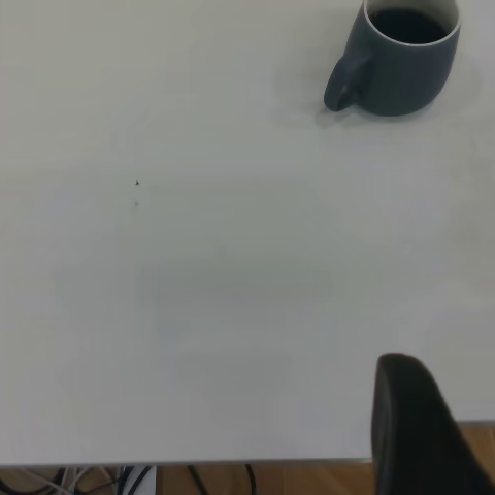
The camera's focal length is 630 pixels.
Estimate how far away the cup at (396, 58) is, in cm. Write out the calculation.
Physical span ≈ 9.3 cm
Edges: (340, 58), (454, 58)
Apparent span = 454 - 340 = 114 px
Distance = focal length × physical span / apparent span = 630 × 9.3 / 114 = 51.4 cm
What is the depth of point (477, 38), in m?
0.622
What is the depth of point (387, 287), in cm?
51.0
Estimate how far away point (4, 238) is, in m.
0.535
